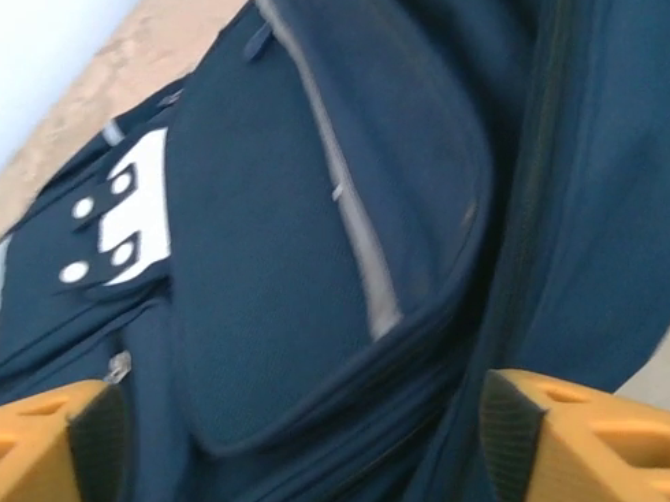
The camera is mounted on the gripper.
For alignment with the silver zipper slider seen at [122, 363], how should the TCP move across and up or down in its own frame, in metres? Left: 0.088 metres, down: 0.118 metres
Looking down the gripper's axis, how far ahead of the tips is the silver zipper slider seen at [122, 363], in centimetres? ~13.5 centimetres
